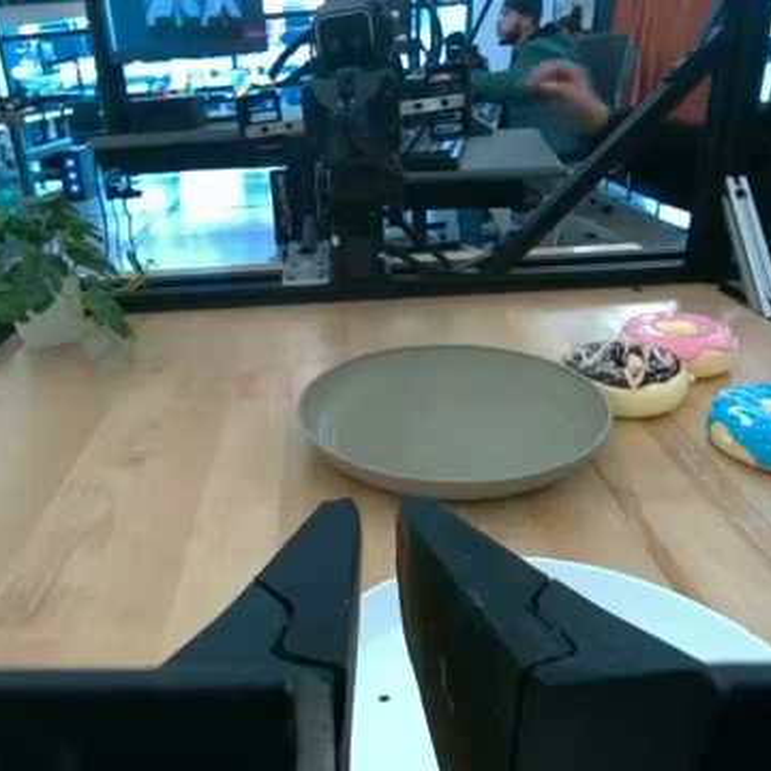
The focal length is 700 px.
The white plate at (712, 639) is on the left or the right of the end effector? right
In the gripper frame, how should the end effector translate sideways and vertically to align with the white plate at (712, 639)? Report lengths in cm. right: 15.1 cm, down: 13.0 cm
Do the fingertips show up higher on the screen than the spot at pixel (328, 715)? yes
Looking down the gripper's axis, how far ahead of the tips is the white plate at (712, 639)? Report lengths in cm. roughly 12.7 cm
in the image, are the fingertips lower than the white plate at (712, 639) no
